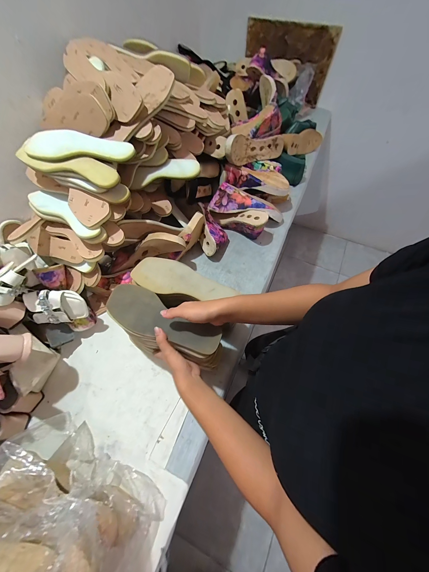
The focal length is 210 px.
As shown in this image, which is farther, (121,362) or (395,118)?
(395,118)

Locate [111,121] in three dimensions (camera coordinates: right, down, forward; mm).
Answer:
(-226, -362, 470)

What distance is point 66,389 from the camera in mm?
533

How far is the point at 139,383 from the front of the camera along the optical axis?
52.7cm

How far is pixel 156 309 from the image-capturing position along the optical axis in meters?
0.426

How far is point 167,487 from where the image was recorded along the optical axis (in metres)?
0.435

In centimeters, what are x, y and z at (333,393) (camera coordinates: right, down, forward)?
(16.0, 14.5, 28.9)

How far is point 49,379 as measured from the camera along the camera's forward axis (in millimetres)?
543

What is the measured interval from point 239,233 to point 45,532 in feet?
2.428

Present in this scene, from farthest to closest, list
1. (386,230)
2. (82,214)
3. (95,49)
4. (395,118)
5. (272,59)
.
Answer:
(386,230) → (395,118) → (272,59) → (95,49) → (82,214)

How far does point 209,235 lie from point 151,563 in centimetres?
71.0

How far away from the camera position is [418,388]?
0.835ft

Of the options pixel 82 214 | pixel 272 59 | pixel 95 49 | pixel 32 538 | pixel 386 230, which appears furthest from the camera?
pixel 386 230

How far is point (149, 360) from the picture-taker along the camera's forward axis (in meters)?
0.546

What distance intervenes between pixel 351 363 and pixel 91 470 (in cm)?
55.1

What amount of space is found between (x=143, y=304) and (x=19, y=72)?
0.639 meters

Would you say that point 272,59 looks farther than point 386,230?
No

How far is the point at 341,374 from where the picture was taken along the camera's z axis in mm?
294

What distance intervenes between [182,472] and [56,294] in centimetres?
47.3

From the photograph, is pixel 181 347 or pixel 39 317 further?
pixel 39 317

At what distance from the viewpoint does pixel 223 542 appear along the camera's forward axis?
966mm

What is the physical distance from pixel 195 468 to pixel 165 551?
133 mm

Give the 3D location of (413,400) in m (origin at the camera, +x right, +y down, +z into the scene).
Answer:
(0.234, 0.136, 0.252)
